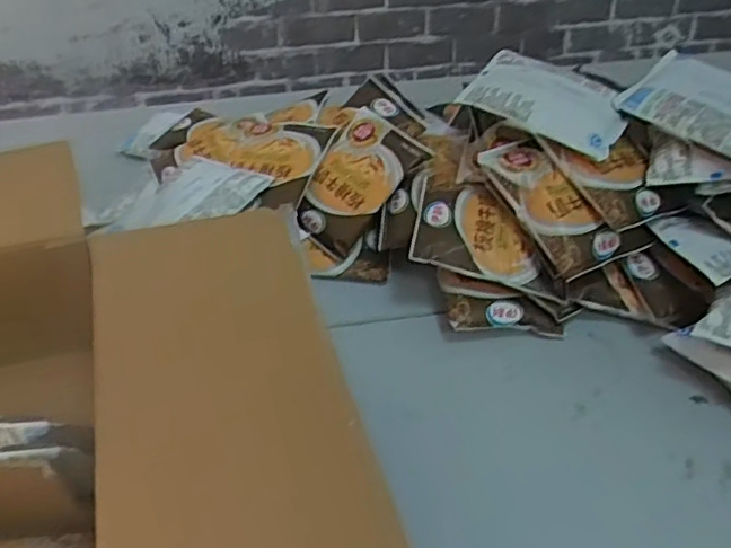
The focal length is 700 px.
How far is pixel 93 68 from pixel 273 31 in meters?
0.273

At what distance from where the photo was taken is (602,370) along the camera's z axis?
54.5 cm

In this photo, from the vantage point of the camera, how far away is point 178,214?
0.600 m

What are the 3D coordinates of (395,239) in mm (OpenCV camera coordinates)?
(27, -31, 634)

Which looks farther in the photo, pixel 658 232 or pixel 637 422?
pixel 658 232

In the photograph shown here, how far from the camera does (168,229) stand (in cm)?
51.7

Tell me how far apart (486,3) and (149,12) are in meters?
0.533

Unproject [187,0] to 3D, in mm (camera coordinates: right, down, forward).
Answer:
(-258, -398, 1019)

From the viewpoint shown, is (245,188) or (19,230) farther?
(245,188)

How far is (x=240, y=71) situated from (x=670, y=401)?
82.9 centimetres

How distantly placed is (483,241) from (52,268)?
33.0 centimetres

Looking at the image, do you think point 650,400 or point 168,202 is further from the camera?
point 168,202

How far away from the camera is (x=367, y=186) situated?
64.4 cm

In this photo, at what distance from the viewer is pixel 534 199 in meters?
0.569

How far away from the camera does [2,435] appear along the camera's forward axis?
0.392 meters

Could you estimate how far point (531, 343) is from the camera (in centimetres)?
56.8

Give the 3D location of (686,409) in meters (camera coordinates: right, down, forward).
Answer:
(0.239, 0.101, 0.523)

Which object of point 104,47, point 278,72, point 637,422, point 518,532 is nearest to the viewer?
point 637,422

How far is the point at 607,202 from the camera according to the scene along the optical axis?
1.830 feet

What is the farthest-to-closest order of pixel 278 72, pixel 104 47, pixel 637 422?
1. pixel 278 72
2. pixel 104 47
3. pixel 637 422

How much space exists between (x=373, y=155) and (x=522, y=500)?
33.0 cm

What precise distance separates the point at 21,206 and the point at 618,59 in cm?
107.1

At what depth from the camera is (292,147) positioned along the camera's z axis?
669 millimetres
